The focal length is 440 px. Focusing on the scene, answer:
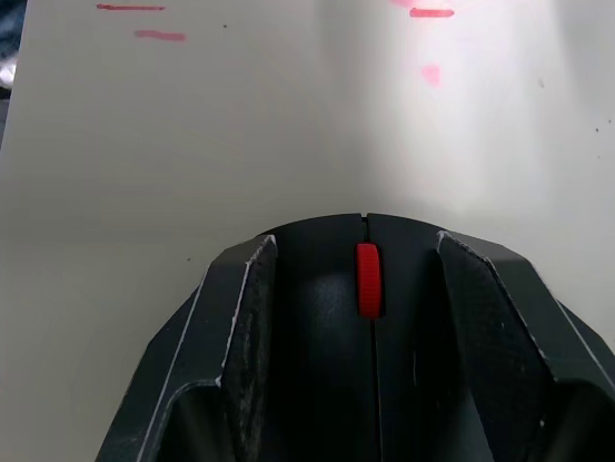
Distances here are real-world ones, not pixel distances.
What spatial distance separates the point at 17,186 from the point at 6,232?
0.013 metres

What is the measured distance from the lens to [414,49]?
0.419 feet

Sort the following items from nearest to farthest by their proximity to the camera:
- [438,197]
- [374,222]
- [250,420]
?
1. [250,420]
2. [374,222]
3. [438,197]

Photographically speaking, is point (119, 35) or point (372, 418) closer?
point (372, 418)

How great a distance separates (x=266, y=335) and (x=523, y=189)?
82 mm

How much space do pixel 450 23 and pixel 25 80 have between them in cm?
12.8

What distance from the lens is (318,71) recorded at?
4.96 inches

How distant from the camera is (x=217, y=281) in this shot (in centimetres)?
7.0

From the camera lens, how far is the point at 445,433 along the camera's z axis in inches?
3.26

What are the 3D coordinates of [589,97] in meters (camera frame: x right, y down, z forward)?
(0.083, -0.039, 0.125)

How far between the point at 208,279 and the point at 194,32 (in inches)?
3.60

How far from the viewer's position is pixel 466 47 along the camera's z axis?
0.128 meters

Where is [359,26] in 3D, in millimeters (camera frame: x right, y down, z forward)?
(16, -61, 129)

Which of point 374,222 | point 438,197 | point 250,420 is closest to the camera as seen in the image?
point 250,420

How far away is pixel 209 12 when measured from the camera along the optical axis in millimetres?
131

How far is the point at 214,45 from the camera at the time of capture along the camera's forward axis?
0.421 feet

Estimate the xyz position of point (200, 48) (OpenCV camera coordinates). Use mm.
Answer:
(-32, -54, 128)

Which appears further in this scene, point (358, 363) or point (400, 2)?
point (400, 2)

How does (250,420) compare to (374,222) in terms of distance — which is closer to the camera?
(250,420)

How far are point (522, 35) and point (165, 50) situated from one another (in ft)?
0.351

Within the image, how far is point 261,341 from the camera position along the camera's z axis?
0.259 ft

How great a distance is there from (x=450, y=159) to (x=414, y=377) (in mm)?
63

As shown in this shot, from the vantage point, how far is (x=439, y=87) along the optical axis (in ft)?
0.410
